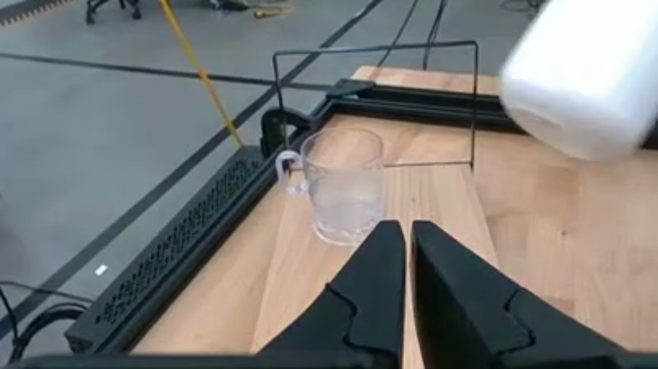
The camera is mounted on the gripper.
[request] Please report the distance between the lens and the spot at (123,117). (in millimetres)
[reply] Approximately 3056 millimetres.
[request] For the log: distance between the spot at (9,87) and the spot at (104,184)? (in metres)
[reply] Approximately 1.686 metres.
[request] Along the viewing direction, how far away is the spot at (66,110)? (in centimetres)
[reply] Approximately 318.9 centimetres.
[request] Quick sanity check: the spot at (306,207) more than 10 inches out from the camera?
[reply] Yes.
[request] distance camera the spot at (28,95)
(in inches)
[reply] Approximately 134.9 inches.
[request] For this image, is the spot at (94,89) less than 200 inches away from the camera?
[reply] Yes.
